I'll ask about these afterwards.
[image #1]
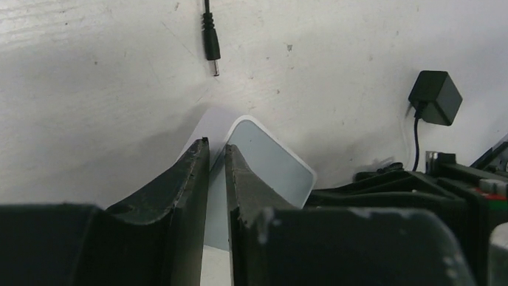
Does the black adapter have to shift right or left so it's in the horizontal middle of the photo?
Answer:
left
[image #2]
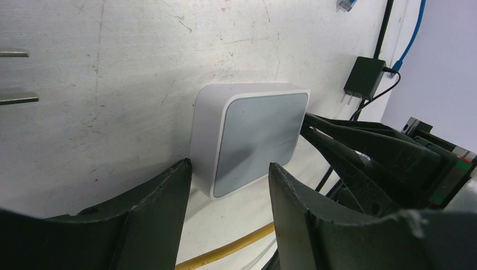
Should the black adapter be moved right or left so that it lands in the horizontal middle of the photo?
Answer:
left
